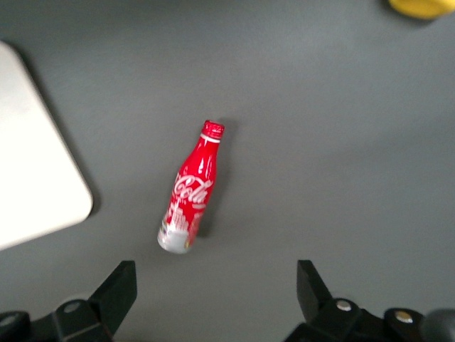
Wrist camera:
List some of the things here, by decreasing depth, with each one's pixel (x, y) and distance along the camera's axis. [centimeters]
- white rectangular board: [43, 191]; 41.4 cm
- red coca-cola bottle: [194, 183]; 35.3 cm

